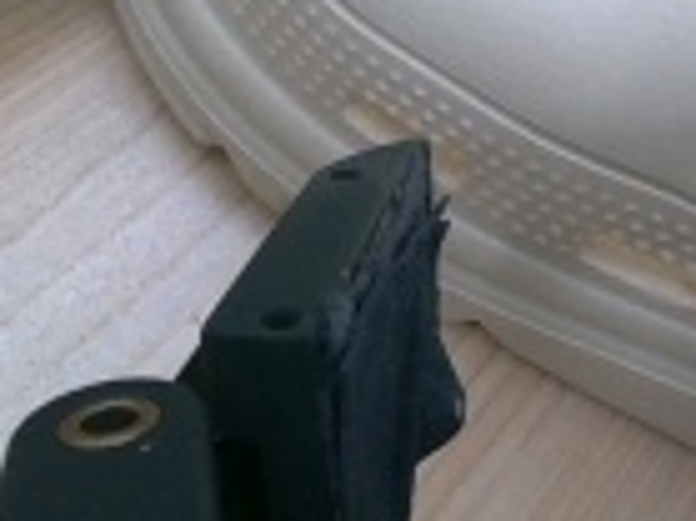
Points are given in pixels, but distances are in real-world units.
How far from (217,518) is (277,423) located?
0.012m

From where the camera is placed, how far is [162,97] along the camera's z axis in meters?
0.178

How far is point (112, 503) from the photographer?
6.8 centimetres

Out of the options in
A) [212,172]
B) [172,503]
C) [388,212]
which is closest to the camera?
[172,503]

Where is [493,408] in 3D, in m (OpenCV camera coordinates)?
(0.023, 0.023, 0.172)

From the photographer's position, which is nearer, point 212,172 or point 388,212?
point 388,212

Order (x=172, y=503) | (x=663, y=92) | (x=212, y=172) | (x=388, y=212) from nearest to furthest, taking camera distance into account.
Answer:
(x=172, y=503), (x=388, y=212), (x=663, y=92), (x=212, y=172)

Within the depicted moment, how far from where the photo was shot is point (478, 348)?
0.174 meters

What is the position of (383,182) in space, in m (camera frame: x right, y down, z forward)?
(0.003, -0.007, 0.097)

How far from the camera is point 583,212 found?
139 mm

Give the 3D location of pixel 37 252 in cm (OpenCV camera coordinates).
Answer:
(-4.3, -0.1, 17.2)

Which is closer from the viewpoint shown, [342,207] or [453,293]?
[342,207]

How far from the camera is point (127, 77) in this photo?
181 mm

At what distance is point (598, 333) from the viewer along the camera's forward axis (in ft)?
0.503

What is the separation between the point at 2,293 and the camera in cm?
16.9

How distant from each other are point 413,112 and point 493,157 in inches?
0.48

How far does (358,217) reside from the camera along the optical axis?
3.59 inches

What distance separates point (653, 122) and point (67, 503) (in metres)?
0.085

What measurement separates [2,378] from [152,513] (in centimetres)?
10.6

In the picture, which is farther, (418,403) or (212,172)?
(212,172)

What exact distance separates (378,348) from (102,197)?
0.099 m

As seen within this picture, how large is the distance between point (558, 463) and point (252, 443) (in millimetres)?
102

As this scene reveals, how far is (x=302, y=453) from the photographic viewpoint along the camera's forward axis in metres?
0.077
